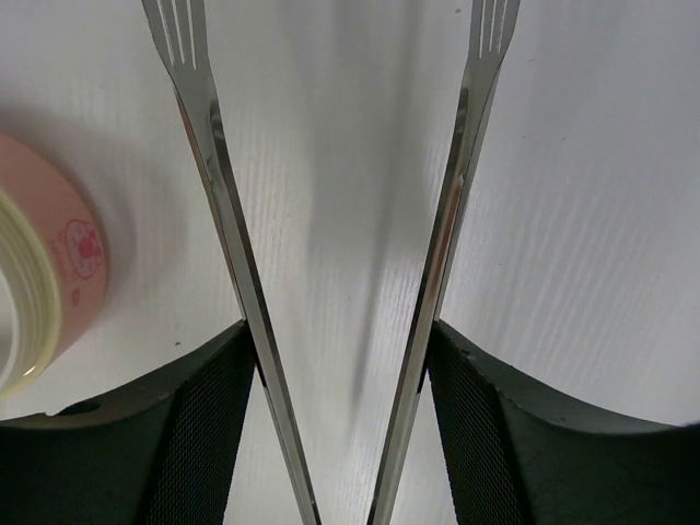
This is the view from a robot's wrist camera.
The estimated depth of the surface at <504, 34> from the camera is 16cm.
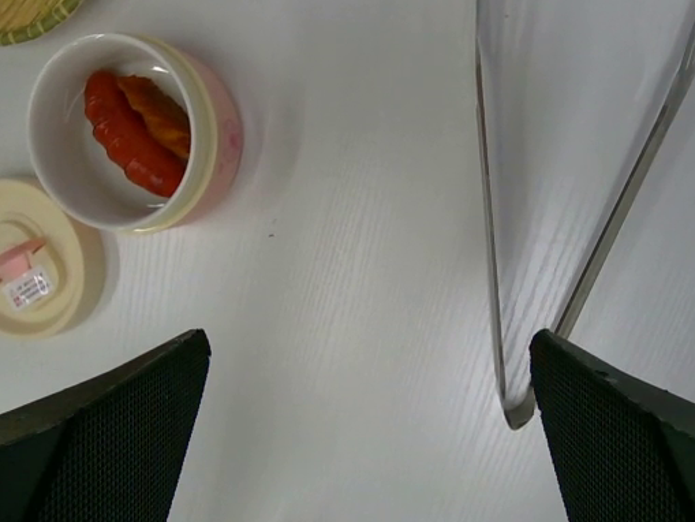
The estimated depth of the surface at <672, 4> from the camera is 28cm.
